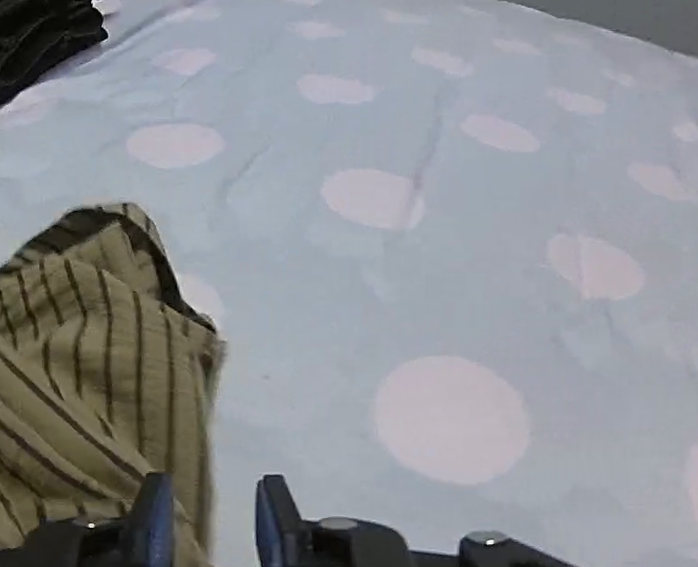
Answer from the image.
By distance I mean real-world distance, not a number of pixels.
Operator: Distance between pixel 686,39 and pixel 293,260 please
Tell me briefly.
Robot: That's roughly 1.831 meters.
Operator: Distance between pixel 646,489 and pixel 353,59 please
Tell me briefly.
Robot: That's roughly 0.527 meters.
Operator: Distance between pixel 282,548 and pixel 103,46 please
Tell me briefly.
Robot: That's roughly 0.660 meters.
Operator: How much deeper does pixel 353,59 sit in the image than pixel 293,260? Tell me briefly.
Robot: My estimate is 0.301 meters.
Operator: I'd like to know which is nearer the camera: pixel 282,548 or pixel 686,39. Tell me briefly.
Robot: Pixel 282,548, I think.
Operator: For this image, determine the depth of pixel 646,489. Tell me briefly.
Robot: It's roughly 0.275 meters from the lens.
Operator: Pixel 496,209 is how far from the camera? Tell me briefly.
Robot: Roughly 0.456 meters from the viewpoint.
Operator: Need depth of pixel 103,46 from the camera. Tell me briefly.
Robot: I'd estimate 0.641 meters.
